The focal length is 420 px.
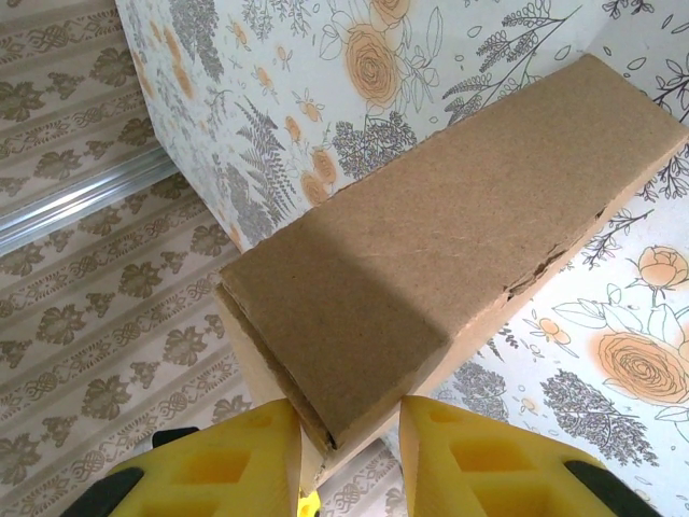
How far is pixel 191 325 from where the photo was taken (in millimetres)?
714

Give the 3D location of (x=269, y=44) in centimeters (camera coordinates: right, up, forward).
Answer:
(-5.3, 14.6, 28.5)

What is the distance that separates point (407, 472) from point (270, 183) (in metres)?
0.367

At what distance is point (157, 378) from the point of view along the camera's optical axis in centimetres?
67.2

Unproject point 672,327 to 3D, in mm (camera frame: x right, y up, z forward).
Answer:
(129, -28, 165)

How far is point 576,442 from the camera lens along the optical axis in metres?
0.255

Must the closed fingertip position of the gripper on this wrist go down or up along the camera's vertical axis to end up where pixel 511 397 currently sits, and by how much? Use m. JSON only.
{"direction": "down", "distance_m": 0.060}

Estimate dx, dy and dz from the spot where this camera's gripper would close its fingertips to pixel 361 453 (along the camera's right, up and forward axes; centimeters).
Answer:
(2.1, -29.0, 60.3)

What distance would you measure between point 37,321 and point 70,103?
13.53 inches

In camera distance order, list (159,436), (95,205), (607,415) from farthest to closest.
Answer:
(95,205), (159,436), (607,415)

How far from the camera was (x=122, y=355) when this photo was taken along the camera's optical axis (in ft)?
2.208

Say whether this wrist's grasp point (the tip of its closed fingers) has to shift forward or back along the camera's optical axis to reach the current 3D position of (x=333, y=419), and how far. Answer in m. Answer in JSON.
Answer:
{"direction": "back", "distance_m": 0.018}

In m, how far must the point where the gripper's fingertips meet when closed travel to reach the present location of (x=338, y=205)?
0.048

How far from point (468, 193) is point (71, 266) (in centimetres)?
78.4

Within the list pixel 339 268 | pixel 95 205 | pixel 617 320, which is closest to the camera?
pixel 339 268

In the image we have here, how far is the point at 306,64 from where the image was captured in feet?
0.868

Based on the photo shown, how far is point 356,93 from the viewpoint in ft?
0.790

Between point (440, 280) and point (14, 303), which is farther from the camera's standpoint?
point (14, 303)

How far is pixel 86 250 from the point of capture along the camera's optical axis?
0.722 metres

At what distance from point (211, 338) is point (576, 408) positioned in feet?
1.968

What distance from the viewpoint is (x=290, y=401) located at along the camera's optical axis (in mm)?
80

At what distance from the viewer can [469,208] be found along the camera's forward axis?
9.9 cm

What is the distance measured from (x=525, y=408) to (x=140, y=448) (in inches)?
23.18

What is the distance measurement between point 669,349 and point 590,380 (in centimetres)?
5.3

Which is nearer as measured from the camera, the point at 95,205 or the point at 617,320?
the point at 617,320

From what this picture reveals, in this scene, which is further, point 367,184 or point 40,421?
point 40,421

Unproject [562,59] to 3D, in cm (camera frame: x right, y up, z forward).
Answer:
(7.4, 6.9, 14.4)
